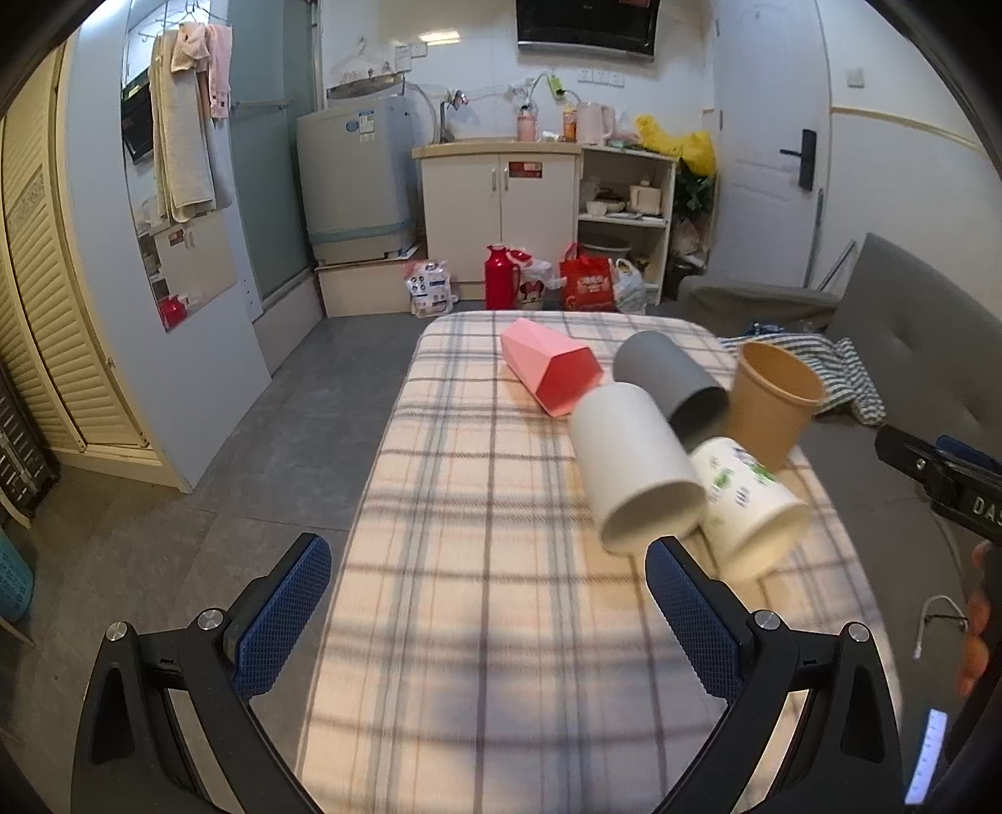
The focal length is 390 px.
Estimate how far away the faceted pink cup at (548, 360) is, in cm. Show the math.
Physical span ≈ 5.8 cm
Edge pixels: (521, 383), (574, 340)
Span in pixels = sqrt((574 - 521)^2 + (383 - 340)^2) = 68 px
Distance = focal length * physical span / span in pixels = 390 * 5.8 / 68 = 33.3 cm
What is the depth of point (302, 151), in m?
1.266
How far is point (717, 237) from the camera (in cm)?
160.6
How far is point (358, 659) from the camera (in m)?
0.179
